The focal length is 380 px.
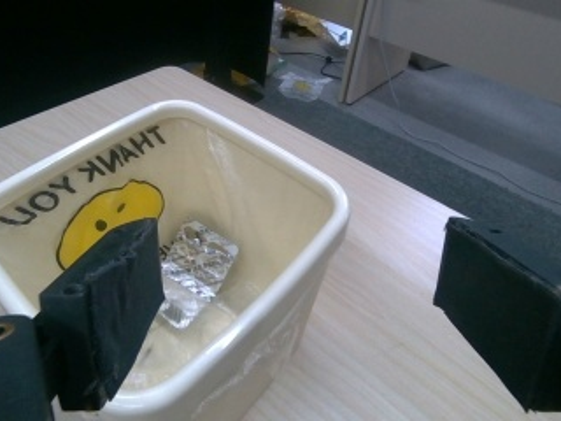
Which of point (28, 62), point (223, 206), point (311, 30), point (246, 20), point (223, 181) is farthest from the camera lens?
point (311, 30)

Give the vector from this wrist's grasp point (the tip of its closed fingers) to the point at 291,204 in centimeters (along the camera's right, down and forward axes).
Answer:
(0.3, -1.0, 12.9)

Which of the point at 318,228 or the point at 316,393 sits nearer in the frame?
the point at 318,228

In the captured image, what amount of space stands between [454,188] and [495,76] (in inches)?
16.04

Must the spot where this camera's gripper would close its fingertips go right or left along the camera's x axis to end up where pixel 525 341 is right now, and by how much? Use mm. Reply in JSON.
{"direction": "right", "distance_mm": 41}

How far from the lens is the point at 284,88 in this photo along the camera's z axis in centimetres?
182.5

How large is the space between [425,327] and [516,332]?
0.897 feet

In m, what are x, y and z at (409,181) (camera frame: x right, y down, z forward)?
(0.476, -0.107, 1.434)

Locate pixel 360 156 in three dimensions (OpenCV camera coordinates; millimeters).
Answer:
(310, -209, 1507)

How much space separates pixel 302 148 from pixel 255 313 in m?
0.350

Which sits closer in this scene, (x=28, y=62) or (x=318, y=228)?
(x=318, y=228)

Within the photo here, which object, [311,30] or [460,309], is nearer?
[460,309]

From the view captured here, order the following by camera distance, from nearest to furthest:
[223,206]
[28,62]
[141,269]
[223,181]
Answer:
1. [141,269]
2. [223,181]
3. [223,206]
4. [28,62]

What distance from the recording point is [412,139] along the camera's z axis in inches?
63.91

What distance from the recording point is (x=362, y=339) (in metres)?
0.311

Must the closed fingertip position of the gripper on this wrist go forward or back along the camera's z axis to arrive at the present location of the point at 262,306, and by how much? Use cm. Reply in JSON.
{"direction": "forward", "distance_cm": 4.6}

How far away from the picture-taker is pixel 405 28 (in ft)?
4.724

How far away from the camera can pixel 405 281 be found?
0.354m

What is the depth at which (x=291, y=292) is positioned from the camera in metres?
0.172

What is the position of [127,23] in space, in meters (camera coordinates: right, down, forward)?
(-0.511, -0.622, 1.240)

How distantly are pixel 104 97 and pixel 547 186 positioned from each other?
1.585m

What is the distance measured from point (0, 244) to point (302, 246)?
176 millimetres

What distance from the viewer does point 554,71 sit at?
4.064 feet

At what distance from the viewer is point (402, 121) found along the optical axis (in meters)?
1.707

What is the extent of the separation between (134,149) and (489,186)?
149.0 cm

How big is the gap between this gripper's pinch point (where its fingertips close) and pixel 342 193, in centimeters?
9.9

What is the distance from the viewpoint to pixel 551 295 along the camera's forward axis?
0.065 metres
